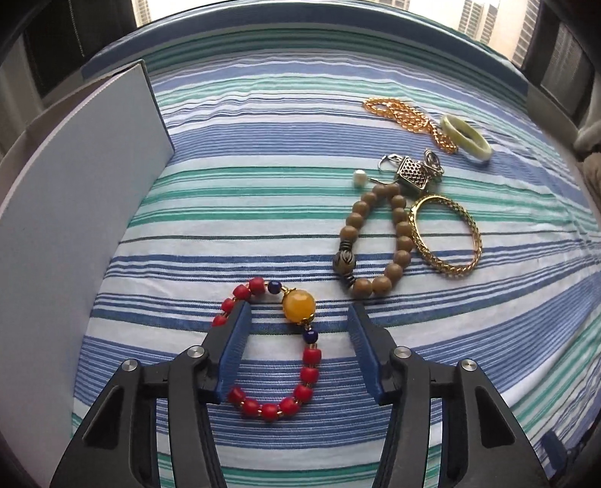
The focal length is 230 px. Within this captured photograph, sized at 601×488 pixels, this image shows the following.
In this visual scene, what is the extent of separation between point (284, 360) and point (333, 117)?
0.217 m

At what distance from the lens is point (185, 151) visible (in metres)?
0.182

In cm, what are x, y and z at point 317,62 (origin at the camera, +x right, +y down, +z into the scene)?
(2.8, -29.9, 30.2)

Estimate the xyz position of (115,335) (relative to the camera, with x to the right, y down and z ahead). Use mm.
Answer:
(-116, 57, 105)

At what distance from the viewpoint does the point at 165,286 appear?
4.86 inches

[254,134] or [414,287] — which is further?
[254,134]

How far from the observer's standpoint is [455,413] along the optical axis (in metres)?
0.047

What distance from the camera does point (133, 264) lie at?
0.424ft

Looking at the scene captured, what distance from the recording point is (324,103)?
0.226 metres

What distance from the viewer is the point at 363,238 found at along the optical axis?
0.145m

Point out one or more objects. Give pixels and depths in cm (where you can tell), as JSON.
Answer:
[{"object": "pale green bangle", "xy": [467, 143]}, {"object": "white box", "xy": [73, 208]}, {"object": "gold bangle", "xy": [448, 235]}, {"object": "pearl", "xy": [358, 178], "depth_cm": 16.2}, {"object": "orange chain", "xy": [407, 118]}, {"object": "metal charm", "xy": [412, 177], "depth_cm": 15.8}]

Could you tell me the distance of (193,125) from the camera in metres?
0.203

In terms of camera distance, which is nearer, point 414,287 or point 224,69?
point 414,287

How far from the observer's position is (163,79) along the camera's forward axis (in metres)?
0.301

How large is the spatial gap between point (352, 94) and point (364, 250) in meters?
0.216

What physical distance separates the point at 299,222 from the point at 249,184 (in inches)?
1.92

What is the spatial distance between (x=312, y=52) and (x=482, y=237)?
0.418m

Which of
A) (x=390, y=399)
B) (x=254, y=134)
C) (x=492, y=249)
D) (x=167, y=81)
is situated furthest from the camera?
(x=167, y=81)
